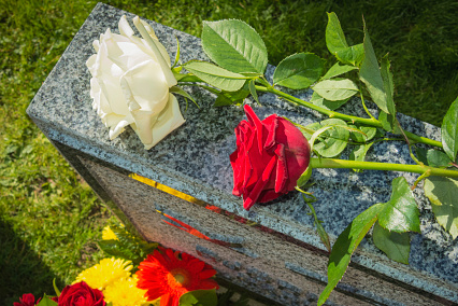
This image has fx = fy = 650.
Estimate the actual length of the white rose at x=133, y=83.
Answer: 0.096 m
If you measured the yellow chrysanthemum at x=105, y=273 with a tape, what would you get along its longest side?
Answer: 0.065 m
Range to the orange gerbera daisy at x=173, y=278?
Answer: 0.681 m
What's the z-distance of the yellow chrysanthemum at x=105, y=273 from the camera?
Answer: 0.686 m
